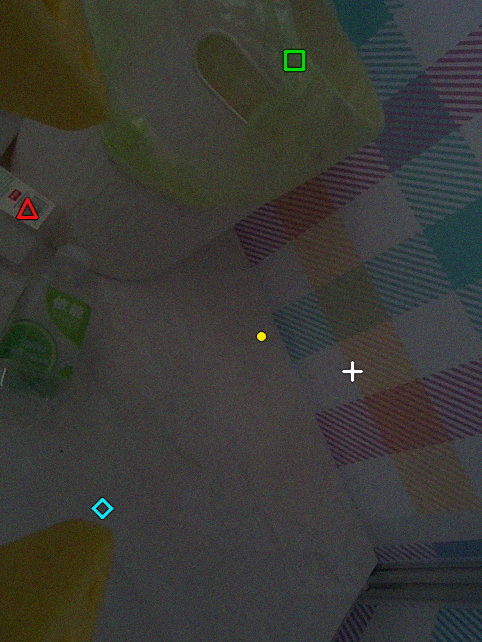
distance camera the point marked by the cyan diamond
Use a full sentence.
The camera's distance to the point marked by the cyan diamond comes out to 334 millimetres.
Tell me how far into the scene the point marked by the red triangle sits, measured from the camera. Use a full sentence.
The distance from the camera to the point marked by the red triangle is 326 millimetres.
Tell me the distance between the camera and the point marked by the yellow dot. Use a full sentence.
The camera is separated from the point marked by the yellow dot by 598 millimetres.
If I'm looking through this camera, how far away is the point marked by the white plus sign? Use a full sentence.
The depth at the point marked by the white plus sign is 583 millimetres.
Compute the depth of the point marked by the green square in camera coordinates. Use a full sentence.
The point marked by the green square has a depth from the camera of 226 millimetres.
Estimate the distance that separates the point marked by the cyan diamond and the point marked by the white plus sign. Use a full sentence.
The actual distance between the point marked by the cyan diamond and the point marked by the white plus sign is close to 386 millimetres.
